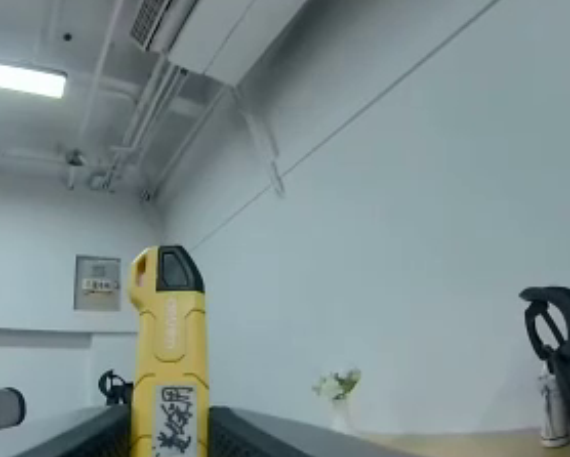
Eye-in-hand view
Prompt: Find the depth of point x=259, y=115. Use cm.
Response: 221.2 centimetres

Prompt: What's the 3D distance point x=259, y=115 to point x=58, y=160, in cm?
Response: 190.0 centimetres

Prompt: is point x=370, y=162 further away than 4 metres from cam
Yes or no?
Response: no

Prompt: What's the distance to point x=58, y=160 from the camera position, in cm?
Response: 232.4 centimetres

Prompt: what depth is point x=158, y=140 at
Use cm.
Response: 284.1 centimetres

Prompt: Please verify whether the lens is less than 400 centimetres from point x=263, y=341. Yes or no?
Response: yes

